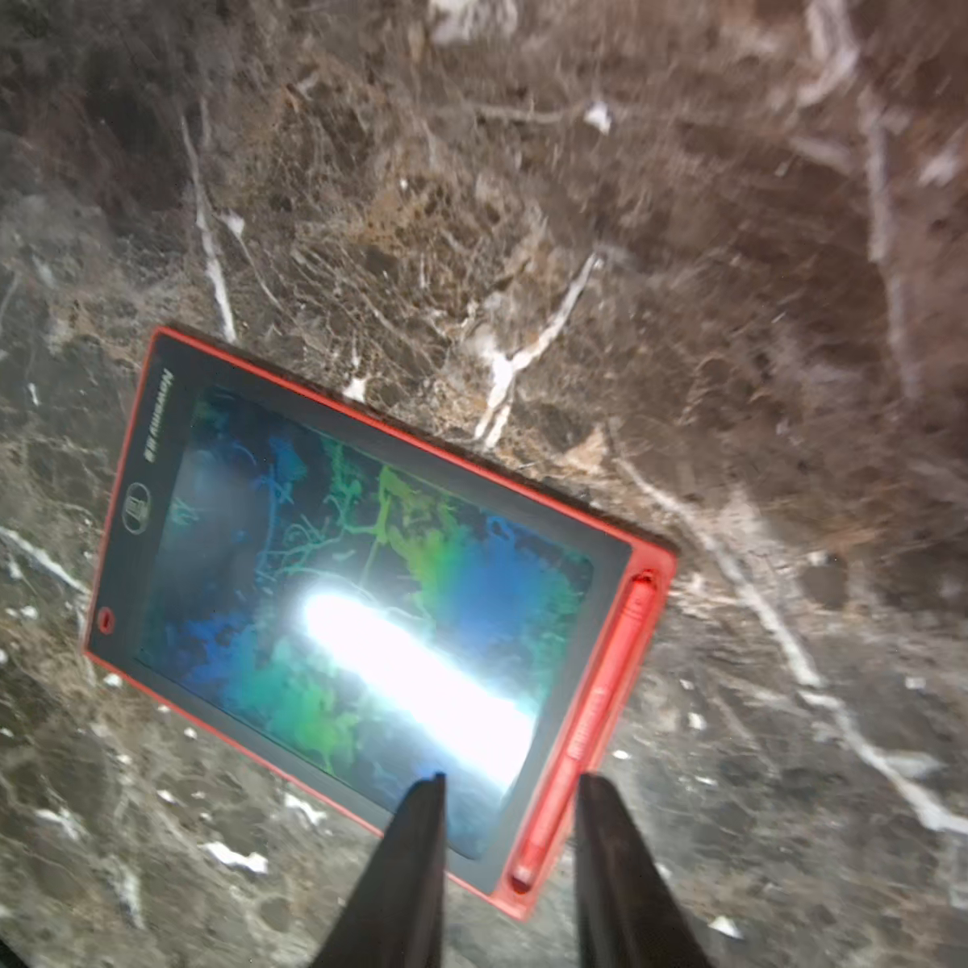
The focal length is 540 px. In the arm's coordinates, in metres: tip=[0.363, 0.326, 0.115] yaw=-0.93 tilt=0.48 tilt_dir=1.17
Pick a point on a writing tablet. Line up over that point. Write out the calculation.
Writing tablet: at (368, 536)
Spot straight below the gripper: (579, 635)
Offset right in the picture ≈ -0.081 m
Offset up in the picture ≈ 0.029 m
Picture right, in the arm's axes = (cos(yaw), sin(yaw)) = (cos(-0.93), sin(-0.93)) = (0.598, -0.802)
Picture up, in the arm's axes = (-sin(yaw), cos(yaw)) = (0.802, 0.598)
Move = offset right × picture right + offset up × picture up = -0.081 × (0.598, -0.802) + 0.029 × (0.802, 0.598) = (-0.025, 0.082) m
Goal = tip + move = (0.363, 0.326) + (-0.025, 0.082) = (0.338, 0.408) m
Length of the move = √((-0.025)² + 0.082²) = 0.086 m
Lined up before moving (within 0.02 m)? 0.086 ≥ 0.02, so no
